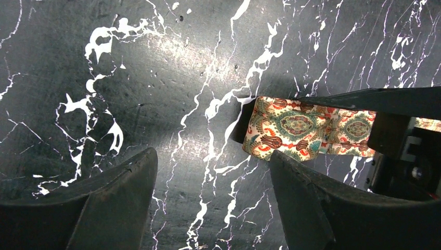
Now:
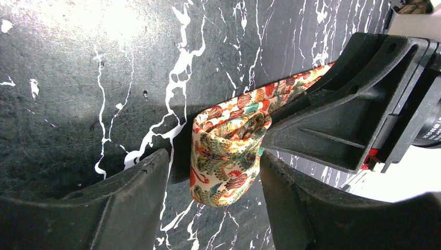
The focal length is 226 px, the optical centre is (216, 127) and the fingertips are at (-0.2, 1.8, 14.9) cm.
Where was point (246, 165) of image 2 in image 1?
[281, 130]
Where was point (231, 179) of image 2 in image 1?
[266, 135]
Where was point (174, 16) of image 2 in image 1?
[267, 28]
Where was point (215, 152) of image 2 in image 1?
[260, 109]
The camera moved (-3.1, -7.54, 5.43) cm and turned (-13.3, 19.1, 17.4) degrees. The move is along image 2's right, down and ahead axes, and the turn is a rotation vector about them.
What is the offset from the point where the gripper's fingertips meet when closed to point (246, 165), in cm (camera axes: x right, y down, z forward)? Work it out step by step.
Match in image 1: (281, 130)
Lens distortion: small
Without the rotation = (281, 130) rotated by (13.3, -19.1, -17.4) degrees = (195, 70)
Shift in y = 70 − 165 = -95 px
Pixels from centre = 70 − 127 = -57 px
Depth = (focal length × move down − pixels from centre × move ahead) / shift = (226 × (-7.54) − (-57) × 5.43) / (-95) = (-1704.04 − (-309.51)) / (-95) = -1394.53 / (-95) = 14.7 cm
Right of the camera = (x − centre x) × depth / focal length = (246 − 216) × 14.7 / 226 = 2.0 cm
Down from the camera = (y − centre y) × depth / focal length = (165 − 127) × 14.7 / 226 = 2.5 cm
Offset = (right, down, depth) − fingertips = (2.0, 2.5, 14.7) − (-0.2, 1.8, 14.9) = (2.2, 0.7, -0.2) cm
Between the fingers? maybe
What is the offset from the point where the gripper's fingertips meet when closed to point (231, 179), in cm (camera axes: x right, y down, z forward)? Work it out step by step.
Match in image 1: (266, 135)
Lens distortion: small
Without the rotation = (266, 135) rotated by (13.3, -19.1, -17.4) degrees = (183, 79)
Shift in y = 79 − 179 = -100 px
Pixels from centre = 79 − 127 = -48 px
Depth = (focal length × move down − pixels from centre × move ahead) / shift = (226 × (-7.54) − (-48) × 5.43) / (-100) = (-1704.04 − (-260.64)) / (-100) = -1443.4 / (-100) = 14.4 cm
Right of the camera = (x − centre x) × depth / focal length = (231 − 216) × 14.4 / 226 = 1.0 cm
Down from the camera = (y − centre y) × depth / focal length = (179 − 127) × 14.4 / 226 = 3.3 cm
Offset = (right, down, depth) − fingertips = (1.0, 3.3, 14.4) − (-0.2, 1.8, 14.9) = (1.2, 1.5, -0.5) cm
Between the fingers? yes
